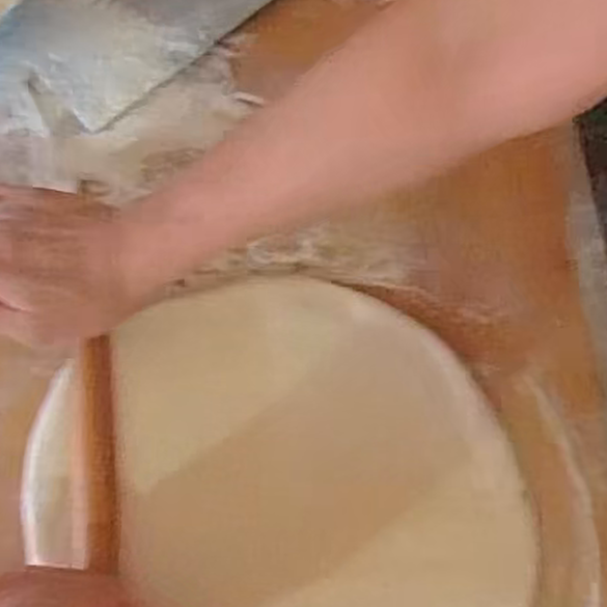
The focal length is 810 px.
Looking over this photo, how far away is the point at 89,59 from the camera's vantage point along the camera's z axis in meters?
0.552

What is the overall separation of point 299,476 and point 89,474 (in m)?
0.127

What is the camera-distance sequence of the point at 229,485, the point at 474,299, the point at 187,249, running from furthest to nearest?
the point at 474,299, the point at 229,485, the point at 187,249

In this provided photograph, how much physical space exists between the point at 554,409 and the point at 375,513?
0.445 feet

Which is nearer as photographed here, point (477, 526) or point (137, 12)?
point (477, 526)

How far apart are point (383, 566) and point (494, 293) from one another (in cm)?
18.9

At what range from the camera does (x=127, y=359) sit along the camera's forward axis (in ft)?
1.636

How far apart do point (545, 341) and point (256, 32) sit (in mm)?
293

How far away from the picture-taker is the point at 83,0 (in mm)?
566

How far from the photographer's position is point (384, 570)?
498 millimetres

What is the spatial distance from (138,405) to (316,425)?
0.368 ft

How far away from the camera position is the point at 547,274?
0.568m

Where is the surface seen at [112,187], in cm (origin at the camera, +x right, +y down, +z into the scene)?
(-13.0, -7.9, 53.3)

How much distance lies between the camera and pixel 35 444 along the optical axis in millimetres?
488

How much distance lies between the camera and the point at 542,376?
0.542m

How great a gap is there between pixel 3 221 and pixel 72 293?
0.063 meters

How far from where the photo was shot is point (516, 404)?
1.749 feet

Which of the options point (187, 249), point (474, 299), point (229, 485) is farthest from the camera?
point (474, 299)

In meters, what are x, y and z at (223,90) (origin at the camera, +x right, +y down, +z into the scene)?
(-0.058, -0.152, 0.560)

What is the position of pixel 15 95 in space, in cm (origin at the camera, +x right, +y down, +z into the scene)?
(-20.3, -14.6, 54.0)

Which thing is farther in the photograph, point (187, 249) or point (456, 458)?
point (456, 458)

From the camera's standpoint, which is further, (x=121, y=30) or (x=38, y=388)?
(x=121, y=30)

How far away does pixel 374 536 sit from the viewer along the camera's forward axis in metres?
0.503
